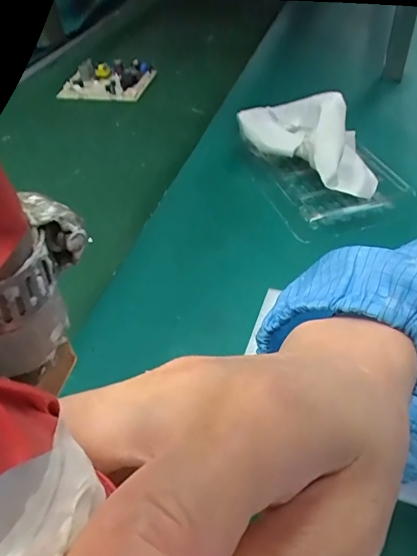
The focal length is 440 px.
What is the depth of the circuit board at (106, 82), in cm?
76.9
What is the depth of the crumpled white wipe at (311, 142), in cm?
49.2
